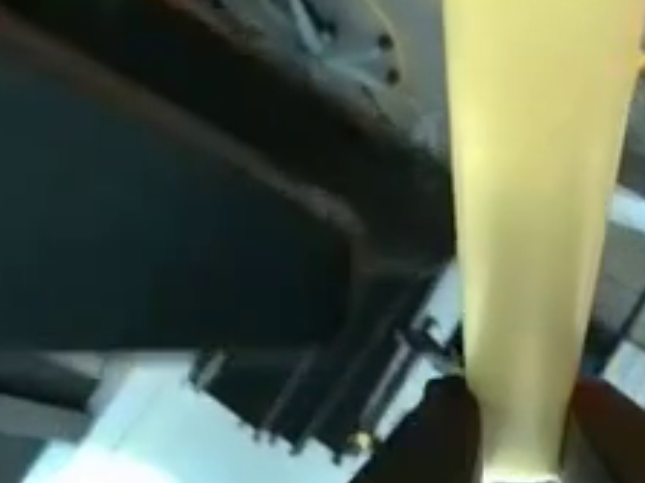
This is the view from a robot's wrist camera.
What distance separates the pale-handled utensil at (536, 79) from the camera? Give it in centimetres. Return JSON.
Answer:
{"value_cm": 7.8}
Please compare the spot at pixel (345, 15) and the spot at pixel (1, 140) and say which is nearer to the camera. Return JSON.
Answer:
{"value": "spot at pixel (1, 140)"}
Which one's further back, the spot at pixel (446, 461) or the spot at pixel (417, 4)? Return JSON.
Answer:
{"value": "spot at pixel (417, 4)"}
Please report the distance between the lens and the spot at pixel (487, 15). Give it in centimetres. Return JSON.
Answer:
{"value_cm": 7.6}
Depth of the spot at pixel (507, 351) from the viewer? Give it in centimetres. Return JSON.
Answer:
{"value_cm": 9.5}
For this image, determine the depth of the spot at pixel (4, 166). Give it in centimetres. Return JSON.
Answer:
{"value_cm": 7.6}
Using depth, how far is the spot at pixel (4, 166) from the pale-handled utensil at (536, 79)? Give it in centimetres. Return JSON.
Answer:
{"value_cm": 4.3}
